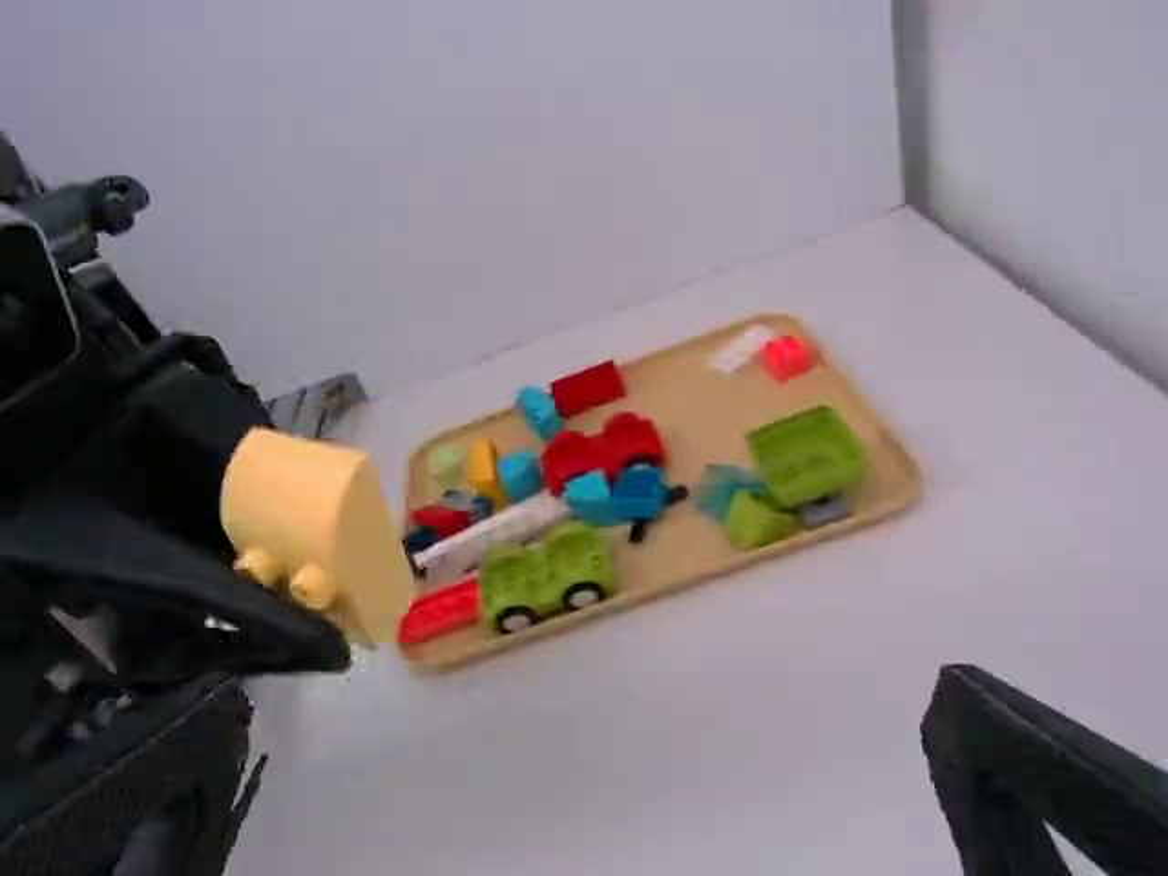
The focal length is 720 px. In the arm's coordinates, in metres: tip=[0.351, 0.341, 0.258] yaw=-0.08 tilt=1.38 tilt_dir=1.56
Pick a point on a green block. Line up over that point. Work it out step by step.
Green block: at (811, 458)
Going straight down, the gripper lands: below the image
Error right in the image ≈ 0.075 m
Error up in the image ≈ 0.316 m
Image right, in the arm's axes = (cos(yaw), sin(yaw)) = (cos(-0.08), sin(-0.08)) = (0.997, -0.080)
Image up, in the arm's axes = (-sin(yaw), cos(yaw)) = (0.080, 0.997)
Move = error right × image right + error up × image up = 0.075 × (0.997, -0.080) + 0.316 × (0.080, 0.997) = (0.100, 0.309) m
Target = tip + move = (0.351, 0.341) + (0.100, 0.309) = (0.451, 0.650) m
Length of the move = √(0.100² + 0.309²) = 0.325 m
Lined up already (within 0.02 m)? 0.325 ≥ 0.02, so no
